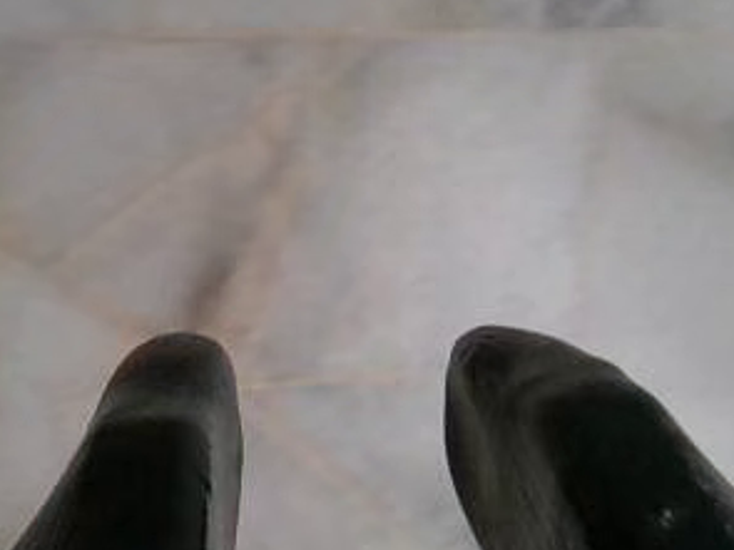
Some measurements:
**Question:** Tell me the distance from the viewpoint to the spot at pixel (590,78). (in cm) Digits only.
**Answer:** 75.2

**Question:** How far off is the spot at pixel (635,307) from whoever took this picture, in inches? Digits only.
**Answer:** 28.5

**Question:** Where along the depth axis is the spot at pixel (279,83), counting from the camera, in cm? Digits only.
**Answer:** 71.3

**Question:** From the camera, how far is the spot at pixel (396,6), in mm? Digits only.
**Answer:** 739

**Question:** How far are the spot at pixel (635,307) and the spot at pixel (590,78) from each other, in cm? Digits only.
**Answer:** 16.8

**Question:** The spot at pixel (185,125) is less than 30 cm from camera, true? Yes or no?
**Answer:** no

